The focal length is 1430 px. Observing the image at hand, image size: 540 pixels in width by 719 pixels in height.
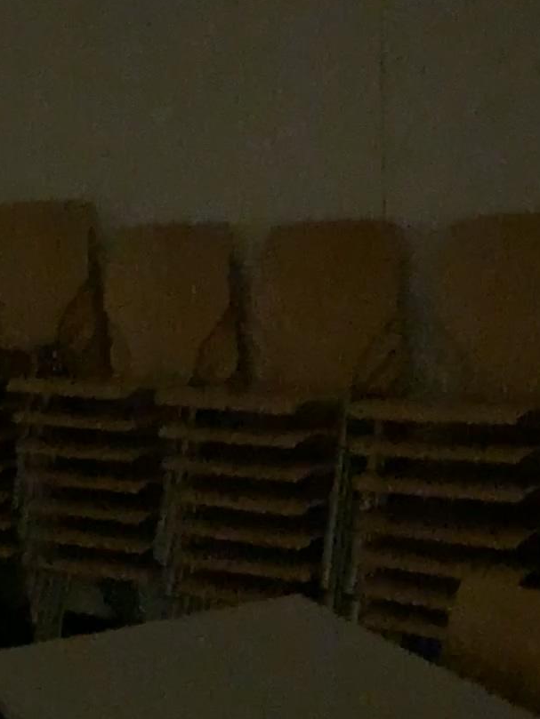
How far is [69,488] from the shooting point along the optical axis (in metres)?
3.82

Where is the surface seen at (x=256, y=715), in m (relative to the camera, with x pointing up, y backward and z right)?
(-0.47, -1.86, -0.02)

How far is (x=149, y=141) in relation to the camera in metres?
4.14

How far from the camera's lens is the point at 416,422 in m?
3.16

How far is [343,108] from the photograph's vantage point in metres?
3.73

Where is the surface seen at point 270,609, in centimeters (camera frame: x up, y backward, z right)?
(-41, -232, 0)

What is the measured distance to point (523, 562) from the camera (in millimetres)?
3050

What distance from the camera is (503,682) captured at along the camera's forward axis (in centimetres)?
203

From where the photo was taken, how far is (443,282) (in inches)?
141

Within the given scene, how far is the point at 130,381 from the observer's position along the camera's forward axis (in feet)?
12.6

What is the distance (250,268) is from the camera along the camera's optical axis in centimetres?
390
